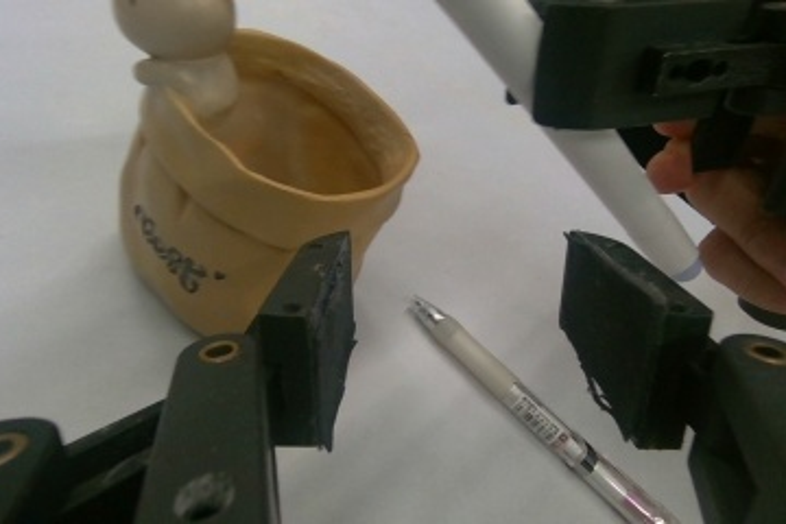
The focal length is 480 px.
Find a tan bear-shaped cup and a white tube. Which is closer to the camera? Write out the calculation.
Tan bear-shaped cup: pixel (269, 164), depth ~ 18.2 cm
White tube: pixel (498, 22), depth ~ 9.1 cm
Compare the depths: 9.1 < 18.2
Answer: white tube
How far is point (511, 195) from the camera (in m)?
0.313
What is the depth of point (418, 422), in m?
0.174
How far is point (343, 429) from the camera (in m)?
0.161
